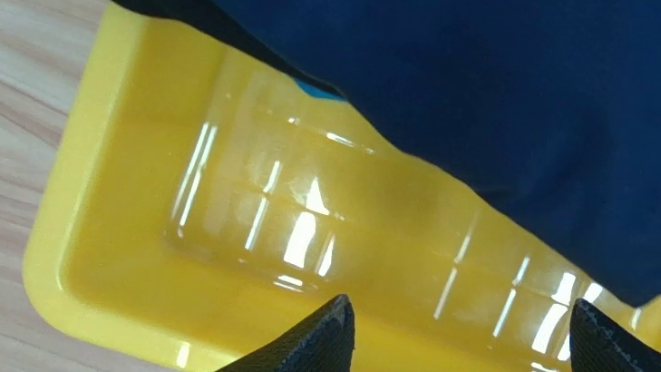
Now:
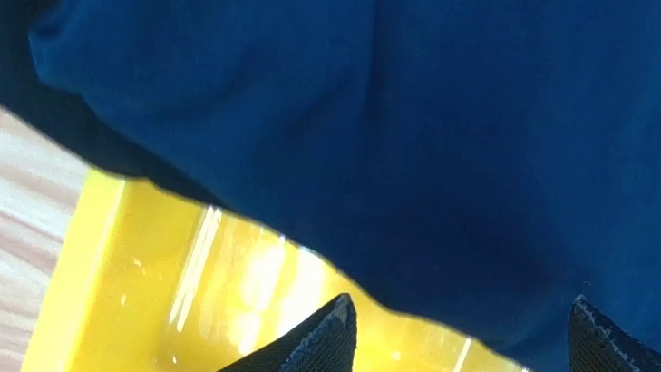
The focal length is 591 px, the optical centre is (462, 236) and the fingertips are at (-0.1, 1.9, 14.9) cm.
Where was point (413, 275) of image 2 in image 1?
[425, 108]
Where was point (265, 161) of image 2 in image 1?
out of view
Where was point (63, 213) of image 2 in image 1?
[69, 86]
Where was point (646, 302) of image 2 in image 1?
[648, 160]
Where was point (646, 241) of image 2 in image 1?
[648, 99]
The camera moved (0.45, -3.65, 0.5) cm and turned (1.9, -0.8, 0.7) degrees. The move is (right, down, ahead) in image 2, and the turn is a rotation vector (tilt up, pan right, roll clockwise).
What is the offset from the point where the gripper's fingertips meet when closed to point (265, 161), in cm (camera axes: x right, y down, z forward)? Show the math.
Same point in image 1: out of view, so can't triangulate
Depth ≈ 13.7 cm
Right of the camera = (x - centre x) × depth / focal length = (265 - 462) × 13.7 / 591 = -4.6 cm
Down from the camera = (y - centre y) × depth / focal length = (161 - 236) × 13.7 / 591 = -1.7 cm
Offset = (right, down, depth) - fingertips = (-4.6, -1.7, 13.7) - (-0.1, 1.9, 14.9) = (-4.5, -3.6, -1.2) cm
Would closing now pinch that exact spot? no
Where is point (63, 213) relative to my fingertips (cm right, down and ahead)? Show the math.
Same point in image 1: (69, 86)
Lens distortion: small
Corrected for the turn = (69, 86) rotated by (-1.9, 0.8, -0.7) degrees = (82, 113)
Disparity in y = 113 - 213 = -100 px
Pixels from centre = 113 - 236 = -123 px
Depth = (focal length × move down - pixels from centre × move ahead) / disparity = (591 × (-3.65) - (-123) × 0.5) / (-100) = (-2157.15 - (-61.5)) / (-100) = -2095.65 / (-100) = 21.0 cm
Right of the camera ≈ -14.4 cm
Down from the camera ≈ -0.8 cm
Offset = (right, down, depth) - fingertips = (-14.4, -0.8, 21.0) - (-0.1, 1.9, 14.9) = (-14.3, -2.7, 6.1) cm
Would closing now pinch that exact spot? no
